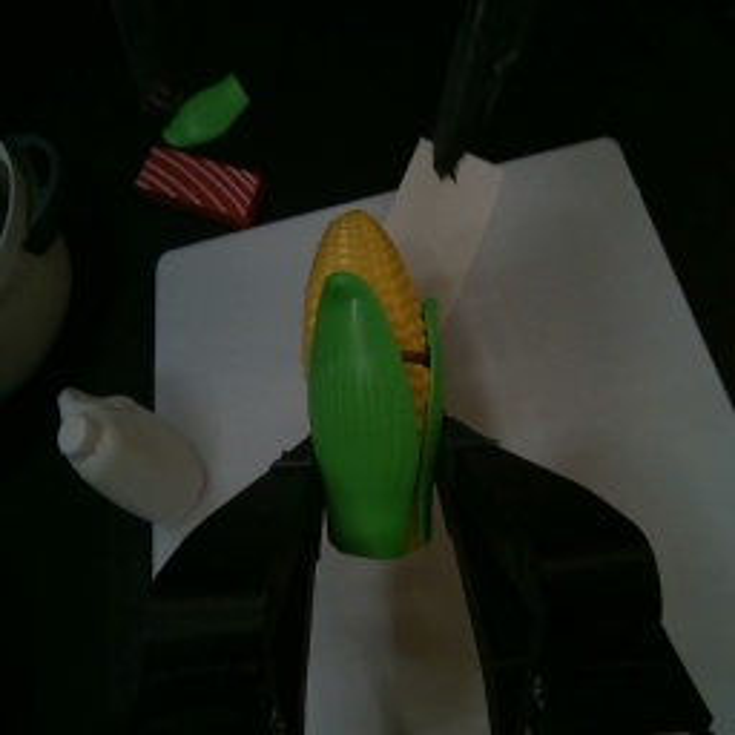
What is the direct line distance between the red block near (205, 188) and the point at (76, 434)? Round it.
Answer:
14 cm
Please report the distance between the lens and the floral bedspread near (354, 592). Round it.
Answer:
not in the image
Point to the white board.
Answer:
(590, 434)
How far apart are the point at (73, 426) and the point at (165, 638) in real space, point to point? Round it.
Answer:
11 cm
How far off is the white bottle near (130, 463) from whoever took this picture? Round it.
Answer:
17 cm
